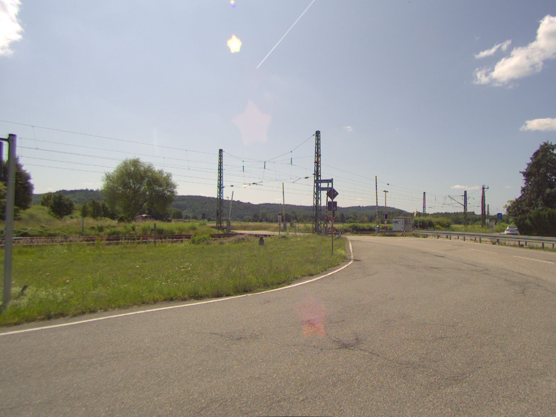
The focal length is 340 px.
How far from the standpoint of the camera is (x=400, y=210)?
137 ft

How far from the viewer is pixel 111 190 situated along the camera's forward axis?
63244 millimetres

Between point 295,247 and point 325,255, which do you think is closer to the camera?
point 325,255

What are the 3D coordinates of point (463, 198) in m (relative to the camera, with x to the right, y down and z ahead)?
(41.87, -2.10, 75.24)

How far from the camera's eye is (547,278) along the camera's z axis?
9032 millimetres

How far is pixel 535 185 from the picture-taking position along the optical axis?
35464 millimetres

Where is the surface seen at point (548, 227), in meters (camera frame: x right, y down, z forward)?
(26.09, 1.71, 31.79)

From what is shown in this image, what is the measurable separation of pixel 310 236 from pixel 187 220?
72.7 ft

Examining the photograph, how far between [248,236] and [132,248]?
36.9 ft

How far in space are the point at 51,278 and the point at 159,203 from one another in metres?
58.7

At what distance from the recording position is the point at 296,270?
1034 centimetres

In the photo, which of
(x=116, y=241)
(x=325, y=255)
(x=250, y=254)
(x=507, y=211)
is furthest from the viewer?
(x=507, y=211)

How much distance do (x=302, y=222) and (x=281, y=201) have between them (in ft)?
25.7

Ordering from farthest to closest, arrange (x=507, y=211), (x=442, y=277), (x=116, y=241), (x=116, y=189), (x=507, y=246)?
(x=116, y=189) > (x=507, y=211) > (x=116, y=241) > (x=507, y=246) > (x=442, y=277)

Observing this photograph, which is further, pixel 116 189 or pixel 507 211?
pixel 116 189

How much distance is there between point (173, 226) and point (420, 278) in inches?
1503

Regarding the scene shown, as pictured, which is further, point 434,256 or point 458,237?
point 458,237

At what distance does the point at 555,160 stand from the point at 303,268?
41062 millimetres

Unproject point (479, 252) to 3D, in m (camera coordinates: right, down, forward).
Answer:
(10.27, 2.14, 16.92)

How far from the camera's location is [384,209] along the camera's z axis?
43.6m

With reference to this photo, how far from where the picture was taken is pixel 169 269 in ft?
31.8

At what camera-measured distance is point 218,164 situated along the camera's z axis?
48.6m

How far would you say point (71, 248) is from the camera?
19.5 m
